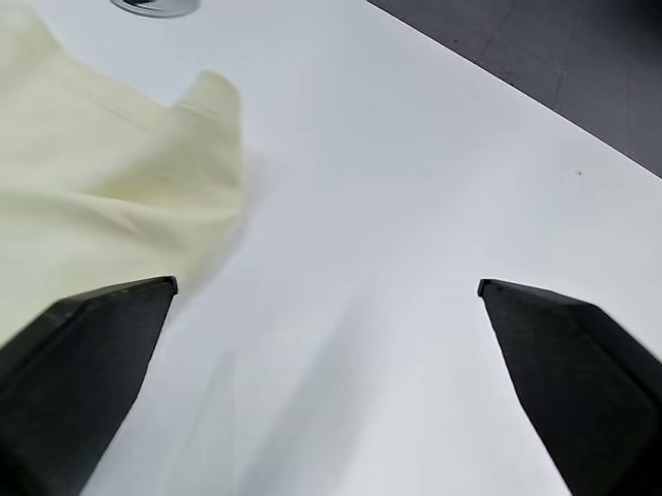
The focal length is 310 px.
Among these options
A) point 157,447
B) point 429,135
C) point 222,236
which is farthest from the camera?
point 429,135

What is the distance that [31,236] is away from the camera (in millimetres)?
119

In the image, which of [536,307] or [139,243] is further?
[139,243]

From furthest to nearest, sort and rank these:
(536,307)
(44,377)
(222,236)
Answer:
1. (222,236)
2. (536,307)
3. (44,377)

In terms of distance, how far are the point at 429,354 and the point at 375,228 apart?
0.236 ft

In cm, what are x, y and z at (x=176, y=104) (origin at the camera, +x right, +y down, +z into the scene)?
(-8.1, -8.4, 16.6)

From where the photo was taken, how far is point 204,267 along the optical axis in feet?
0.45

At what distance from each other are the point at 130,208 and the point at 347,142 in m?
0.13

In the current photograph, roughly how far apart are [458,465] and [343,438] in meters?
0.05

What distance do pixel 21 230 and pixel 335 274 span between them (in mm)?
128

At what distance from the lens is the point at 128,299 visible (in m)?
0.08

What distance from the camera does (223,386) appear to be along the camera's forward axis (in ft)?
0.40

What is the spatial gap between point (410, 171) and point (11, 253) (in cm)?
19.7

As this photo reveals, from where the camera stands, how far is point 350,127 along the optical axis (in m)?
0.20

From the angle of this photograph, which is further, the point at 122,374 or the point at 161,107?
the point at 161,107

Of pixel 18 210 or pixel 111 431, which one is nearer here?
pixel 111 431

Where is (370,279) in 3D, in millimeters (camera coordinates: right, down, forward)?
(20, 8, 161)

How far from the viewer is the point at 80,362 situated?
61 millimetres

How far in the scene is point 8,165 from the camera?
128mm

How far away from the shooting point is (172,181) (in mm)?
146

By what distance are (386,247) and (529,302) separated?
99mm

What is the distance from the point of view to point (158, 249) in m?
0.13

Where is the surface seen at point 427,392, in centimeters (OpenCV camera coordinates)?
(4.3, 5.7, 14.0)
